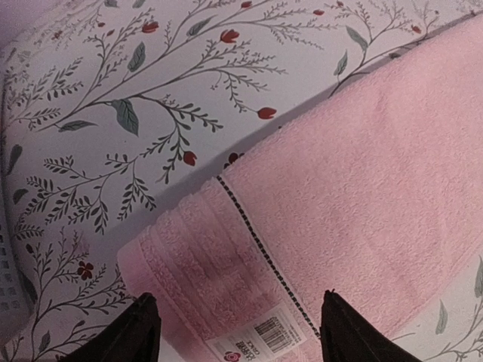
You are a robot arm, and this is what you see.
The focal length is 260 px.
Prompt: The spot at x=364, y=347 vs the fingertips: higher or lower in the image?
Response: The spot at x=364, y=347 is lower in the image.

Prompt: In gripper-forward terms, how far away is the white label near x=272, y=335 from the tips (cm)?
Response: 1.0 cm.

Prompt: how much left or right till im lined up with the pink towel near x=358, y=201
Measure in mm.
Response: 70 mm to the right or so.

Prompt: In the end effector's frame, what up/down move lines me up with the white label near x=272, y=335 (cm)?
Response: It's 4.1 cm down.

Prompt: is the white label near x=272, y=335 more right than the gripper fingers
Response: Yes

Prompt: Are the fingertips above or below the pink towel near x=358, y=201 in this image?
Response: In the image, the fingertips are below the pink towel near x=358, y=201.

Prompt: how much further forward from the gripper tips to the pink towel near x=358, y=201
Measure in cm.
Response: About 5.9 cm along the axis.

